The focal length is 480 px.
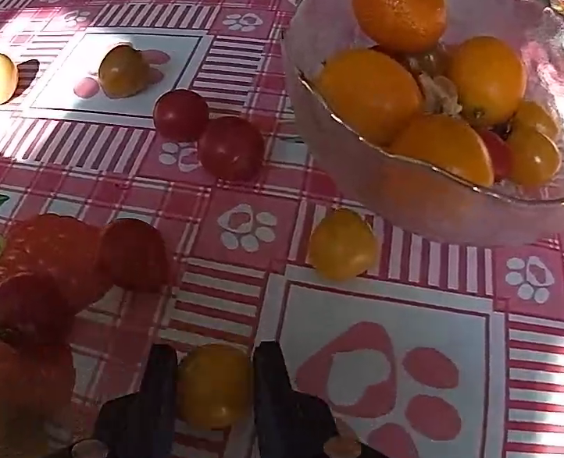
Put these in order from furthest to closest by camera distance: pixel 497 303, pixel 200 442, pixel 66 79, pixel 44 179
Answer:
pixel 66 79
pixel 44 179
pixel 497 303
pixel 200 442

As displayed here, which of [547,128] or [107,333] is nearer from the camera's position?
[107,333]

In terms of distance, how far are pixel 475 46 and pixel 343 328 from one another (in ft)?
0.38

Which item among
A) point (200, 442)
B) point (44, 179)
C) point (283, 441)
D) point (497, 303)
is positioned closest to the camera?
point (283, 441)

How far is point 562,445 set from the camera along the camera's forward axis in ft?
0.37

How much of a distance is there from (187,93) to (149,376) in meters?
0.10

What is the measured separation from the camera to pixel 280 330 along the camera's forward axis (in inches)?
5.29

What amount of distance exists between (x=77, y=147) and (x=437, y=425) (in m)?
0.16

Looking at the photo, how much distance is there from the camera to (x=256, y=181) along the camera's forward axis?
165mm

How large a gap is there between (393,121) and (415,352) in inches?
2.72

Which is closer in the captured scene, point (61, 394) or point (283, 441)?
point (283, 441)

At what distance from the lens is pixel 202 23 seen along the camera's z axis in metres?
0.22

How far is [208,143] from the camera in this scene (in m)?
0.15

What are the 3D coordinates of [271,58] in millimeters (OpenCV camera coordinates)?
(-3, -76, 206)

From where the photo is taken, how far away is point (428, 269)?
147 mm

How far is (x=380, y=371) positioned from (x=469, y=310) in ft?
0.12

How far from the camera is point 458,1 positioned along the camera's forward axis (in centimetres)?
17.3

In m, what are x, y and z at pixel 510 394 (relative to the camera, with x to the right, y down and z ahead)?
(0.068, 0.047, 0.123)

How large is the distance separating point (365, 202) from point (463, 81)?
6.5 centimetres

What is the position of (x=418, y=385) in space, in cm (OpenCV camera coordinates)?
(3.9, 4.3, 12.6)

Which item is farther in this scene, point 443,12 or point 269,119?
point 269,119

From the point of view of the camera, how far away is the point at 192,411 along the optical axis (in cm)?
11.2

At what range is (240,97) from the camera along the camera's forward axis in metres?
0.19
